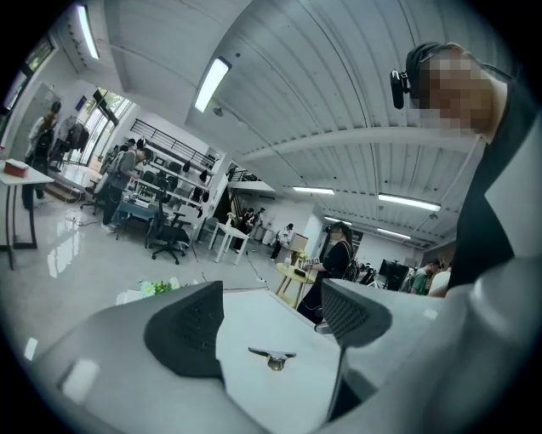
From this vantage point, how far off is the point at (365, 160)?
188.2cm
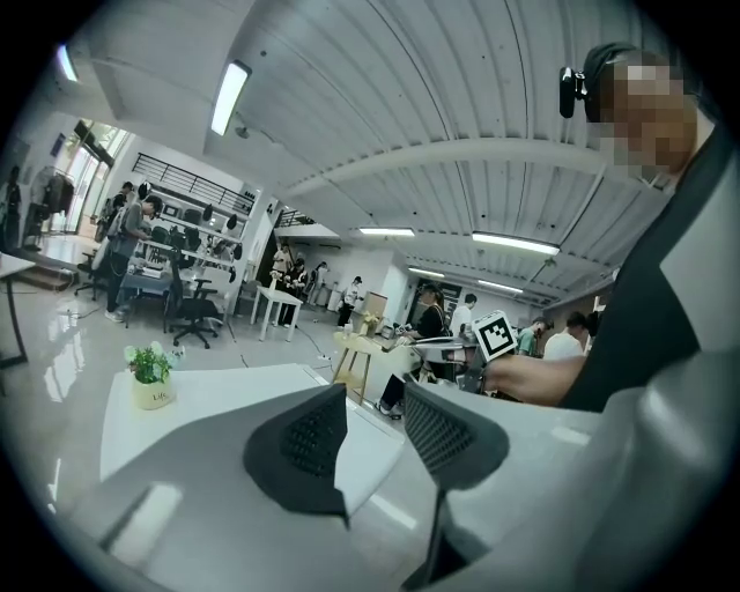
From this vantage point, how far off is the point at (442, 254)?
439.0cm
